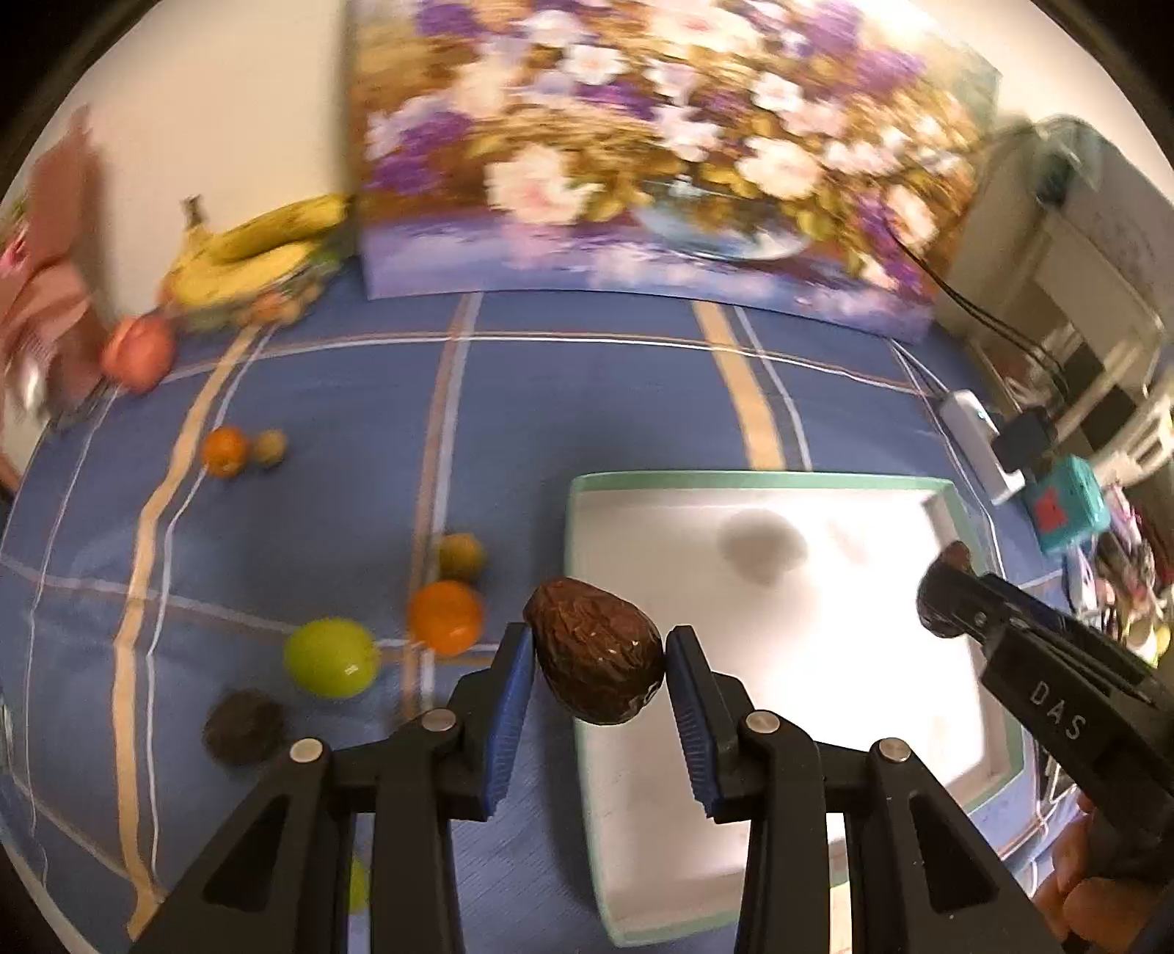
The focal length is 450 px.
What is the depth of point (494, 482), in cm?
25.5
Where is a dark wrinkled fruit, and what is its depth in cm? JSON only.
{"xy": [601, 654], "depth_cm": 10.3}
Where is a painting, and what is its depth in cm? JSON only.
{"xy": [764, 153], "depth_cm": 26.0}
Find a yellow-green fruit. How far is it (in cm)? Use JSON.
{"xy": [458, 551], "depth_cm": 21.5}
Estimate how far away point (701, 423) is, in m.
0.29
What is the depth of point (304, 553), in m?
0.22
